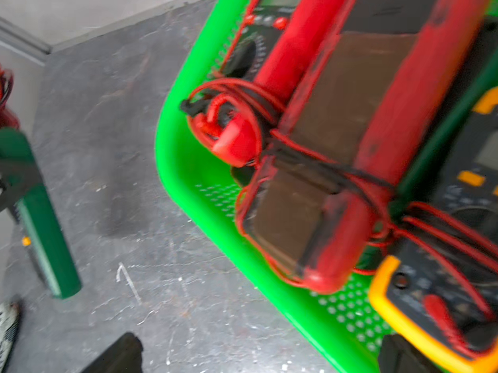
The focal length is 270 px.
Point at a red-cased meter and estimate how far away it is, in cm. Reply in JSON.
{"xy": [366, 101], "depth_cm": 15.0}
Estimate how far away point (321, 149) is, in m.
0.159
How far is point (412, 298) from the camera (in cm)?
14.5
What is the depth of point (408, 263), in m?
0.150
